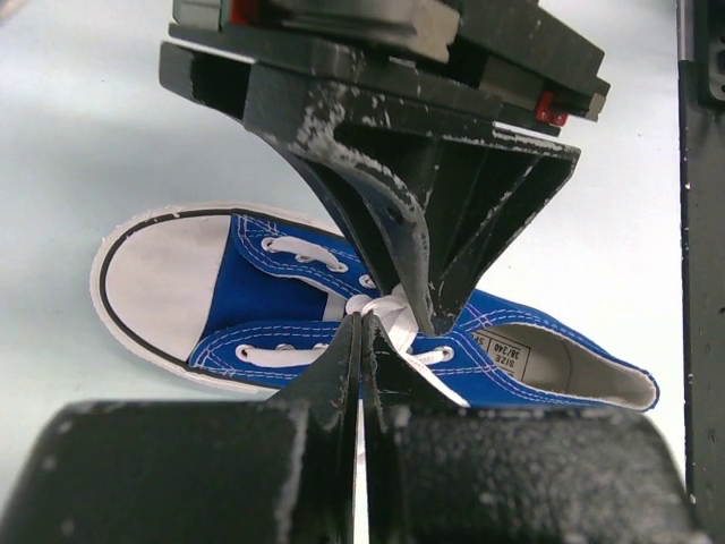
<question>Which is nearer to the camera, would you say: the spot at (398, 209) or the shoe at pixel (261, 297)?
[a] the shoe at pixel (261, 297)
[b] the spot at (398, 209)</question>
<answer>[b]</answer>
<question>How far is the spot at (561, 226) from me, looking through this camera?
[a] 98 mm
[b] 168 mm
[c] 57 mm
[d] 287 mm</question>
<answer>[d]</answer>
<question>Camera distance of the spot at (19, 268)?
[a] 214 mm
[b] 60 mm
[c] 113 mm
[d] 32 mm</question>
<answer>[a]</answer>
